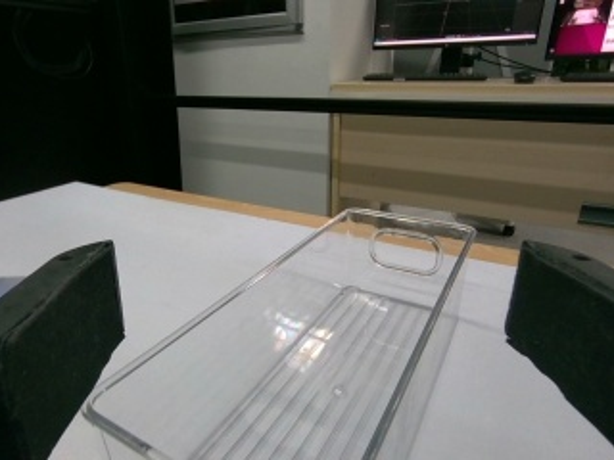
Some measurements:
what is distance of the spot at (327, 85) to the camera
1.47 meters
Estimate the camera's range to the spot at (20, 353).
0.06 meters
What's the distance to the spot at (66, 39) from the camera position?
1.34 meters
Give an estimate of the distance between the spot at (66, 39) and the spot at (350, 271).
1.46 meters
Is the gap between the camera and the spot at (258, 353) smaller than 0.1 meters?
nope
Of the spot at (350, 271) and the spot at (484, 60), which lies nearer to the camera?
the spot at (350, 271)
Any idea how far the spot at (258, 353) is from the spot at (327, 85)?
1.36 meters
